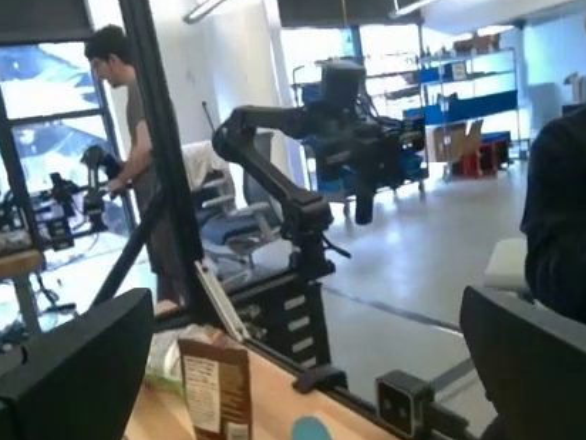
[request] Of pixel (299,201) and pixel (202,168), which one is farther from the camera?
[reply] pixel (202,168)
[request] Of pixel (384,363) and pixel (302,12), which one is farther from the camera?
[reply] pixel (302,12)
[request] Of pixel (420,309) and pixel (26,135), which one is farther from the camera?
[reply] pixel (26,135)
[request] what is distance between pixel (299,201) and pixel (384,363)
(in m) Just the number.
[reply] 1.58
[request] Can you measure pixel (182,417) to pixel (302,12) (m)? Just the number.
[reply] 5.18
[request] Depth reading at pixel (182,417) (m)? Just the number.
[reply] 0.51
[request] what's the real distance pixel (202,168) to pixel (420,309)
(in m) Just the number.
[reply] 2.07
